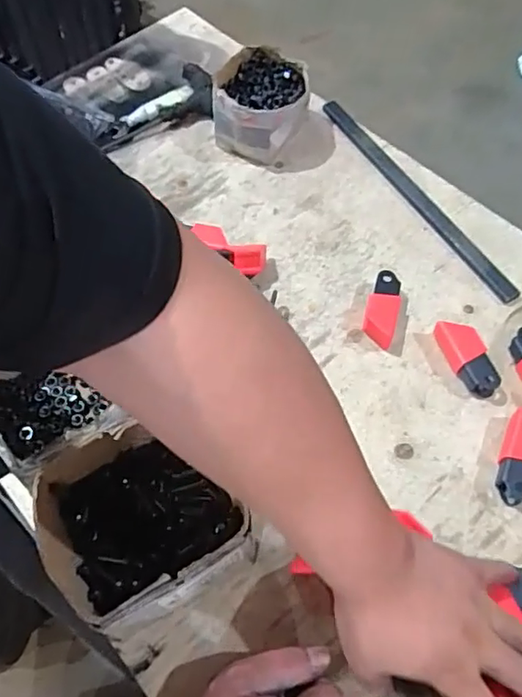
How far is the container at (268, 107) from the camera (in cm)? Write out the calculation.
Endpoints: (261, 46), (261, 164)
Real size ~ 15.3 cm
Size in the image = 164 - 46 = 118 px
Focal length ~ 560 px
Depth = focal length * real size / size in the image = 560 * 15.3 / 118 = 72.6 cm
